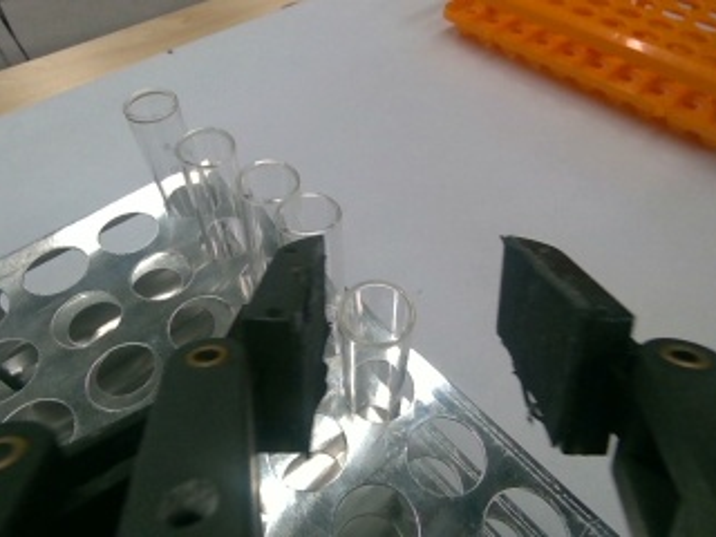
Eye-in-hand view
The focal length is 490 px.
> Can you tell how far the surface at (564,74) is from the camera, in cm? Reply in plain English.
The surface at (564,74) sits 34.2 cm from the camera.
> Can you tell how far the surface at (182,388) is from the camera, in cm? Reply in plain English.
The estimated depth of the surface at (182,388) from the camera is 6.6 cm.
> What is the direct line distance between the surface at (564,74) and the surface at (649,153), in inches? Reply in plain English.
The surface at (564,74) and the surface at (649,153) are 3.3 in apart.
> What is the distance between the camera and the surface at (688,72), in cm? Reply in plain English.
The distance between the lens and the surface at (688,72) is 28.3 cm.
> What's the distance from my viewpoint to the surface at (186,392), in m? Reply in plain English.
The estimated depth of the surface at (186,392) from the camera is 0.065 m.
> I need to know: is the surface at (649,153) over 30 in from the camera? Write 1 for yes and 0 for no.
0
